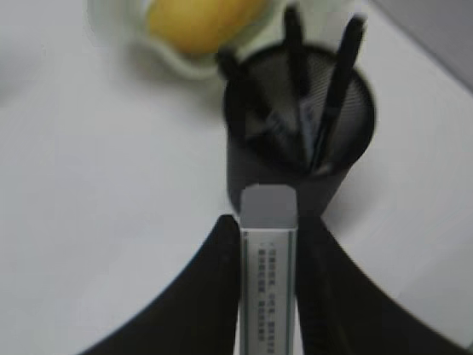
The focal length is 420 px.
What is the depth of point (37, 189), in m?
0.297
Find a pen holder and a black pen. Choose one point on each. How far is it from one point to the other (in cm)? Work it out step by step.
Pen holder: pixel (252, 163), depth ~ 22.6 cm
Black pen: pixel (298, 64), depth ~ 23.1 cm
Gap in the image plane ~ 6.0 cm
Depth gap = 23.1 - 22.6 = 0.5 cm
Straight-line distance = sqrt(gap in the image plane**2 + depth gap**2) = sqrt(6.0**2 + 0.5**2) = 6.0 cm
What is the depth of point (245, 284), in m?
0.111
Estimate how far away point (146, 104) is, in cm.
33.2
